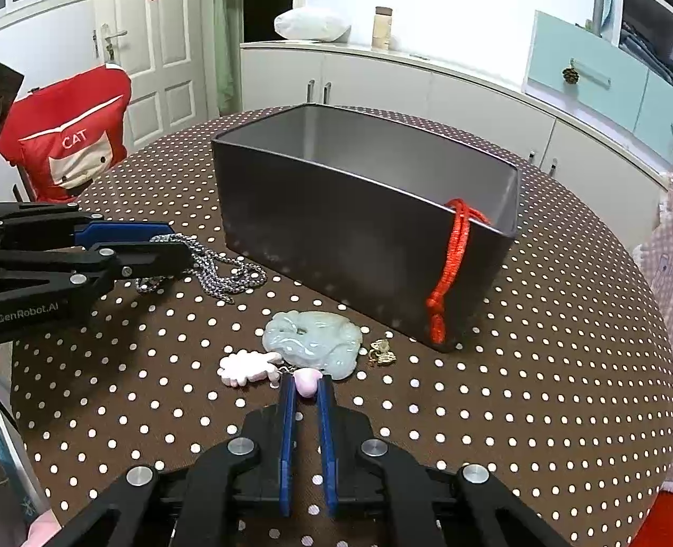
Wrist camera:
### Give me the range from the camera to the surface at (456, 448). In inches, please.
4.4 in

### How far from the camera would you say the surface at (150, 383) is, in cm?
11.7 cm

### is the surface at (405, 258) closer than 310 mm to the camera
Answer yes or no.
yes

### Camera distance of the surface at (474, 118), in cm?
80.5 cm

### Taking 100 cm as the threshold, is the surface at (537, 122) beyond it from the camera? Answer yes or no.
no

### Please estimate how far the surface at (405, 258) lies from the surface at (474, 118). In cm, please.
89.1 cm

